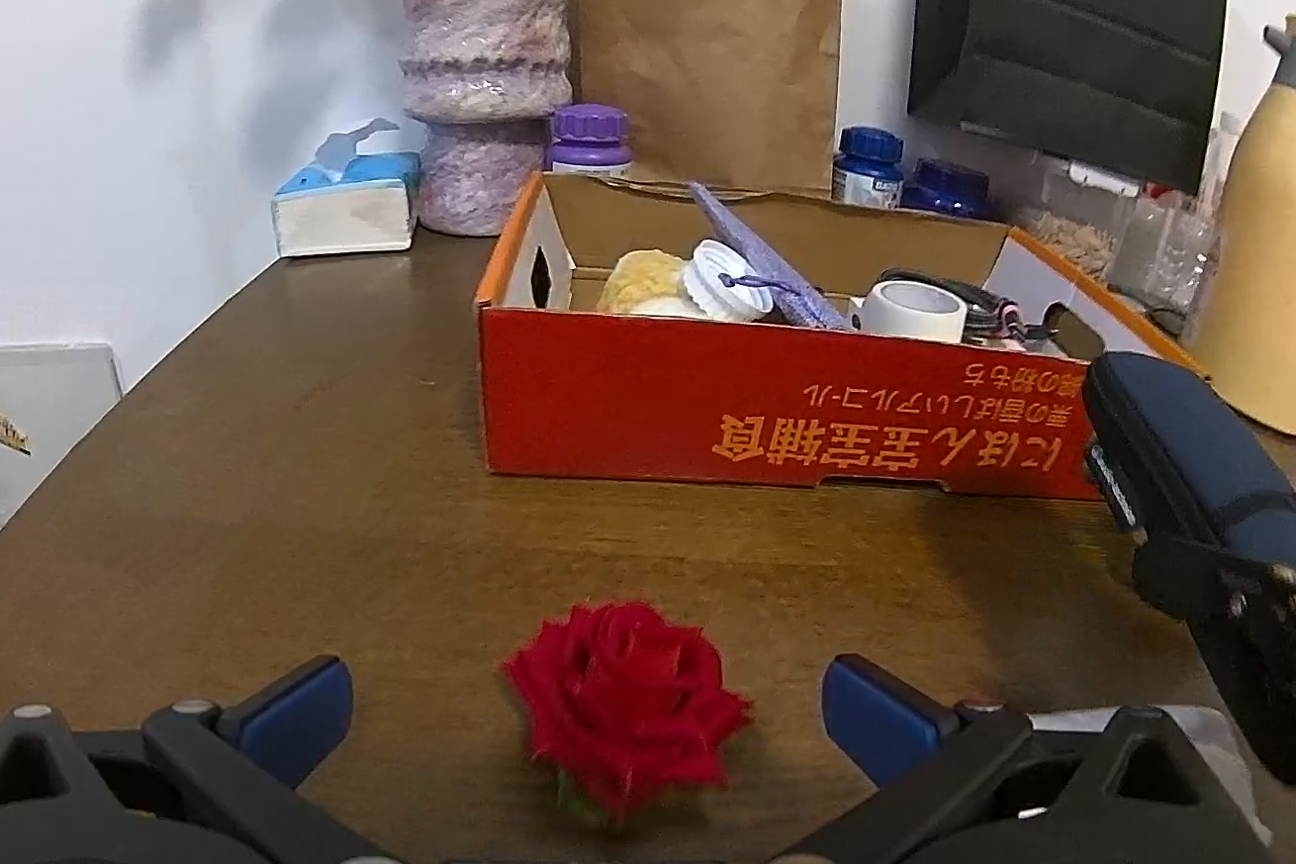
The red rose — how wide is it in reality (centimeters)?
4.9
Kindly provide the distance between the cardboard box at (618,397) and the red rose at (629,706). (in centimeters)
12.5
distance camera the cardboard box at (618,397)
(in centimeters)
26.0
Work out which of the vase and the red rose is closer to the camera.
red rose
